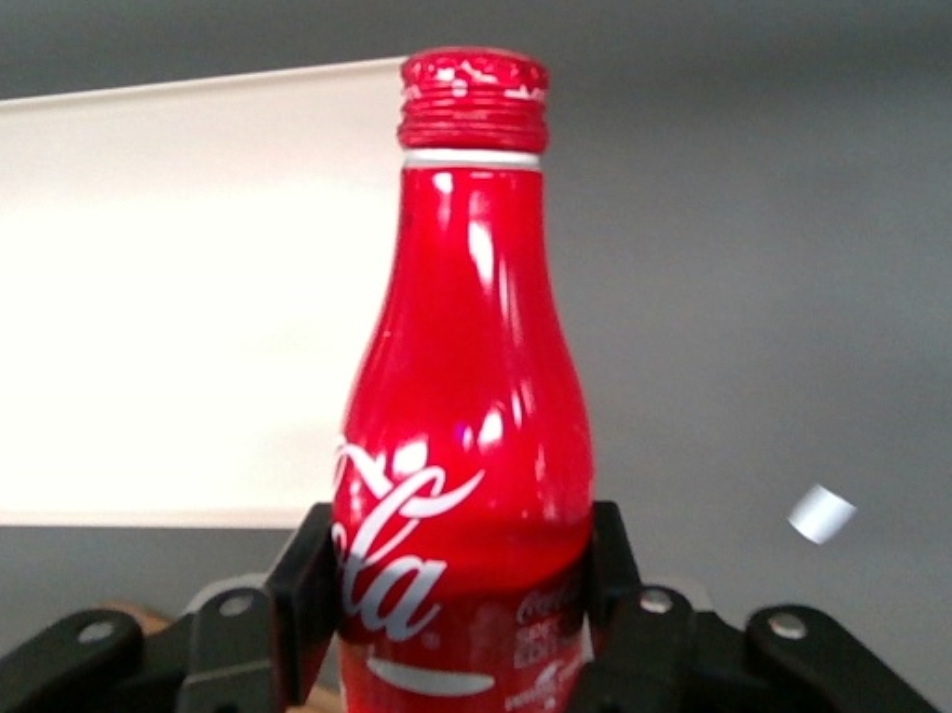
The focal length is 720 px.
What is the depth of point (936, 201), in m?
0.363
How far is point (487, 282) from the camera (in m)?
0.118
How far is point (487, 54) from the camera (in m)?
0.118
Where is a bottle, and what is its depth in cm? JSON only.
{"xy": [464, 440], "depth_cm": 11.5}
